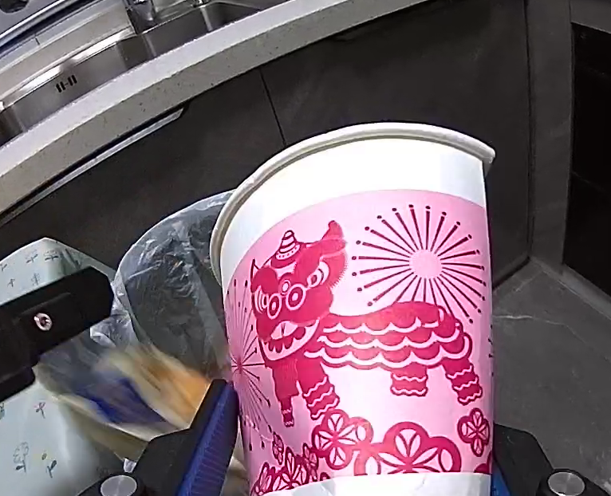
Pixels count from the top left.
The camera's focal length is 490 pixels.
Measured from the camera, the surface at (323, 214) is 0.096 m away.
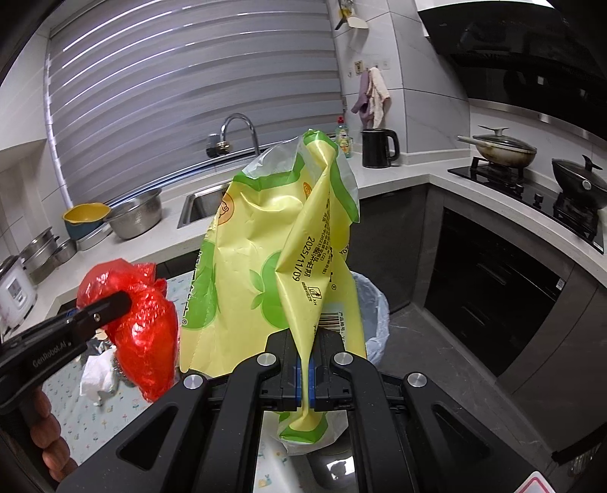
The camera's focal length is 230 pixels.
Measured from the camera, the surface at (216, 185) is 1.054 m away.
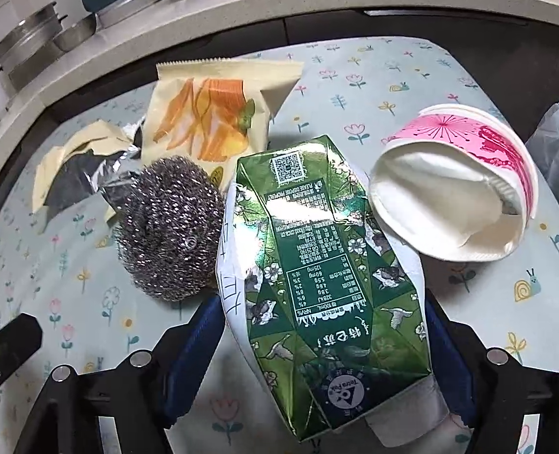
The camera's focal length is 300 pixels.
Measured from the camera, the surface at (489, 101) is 0.200 m away.
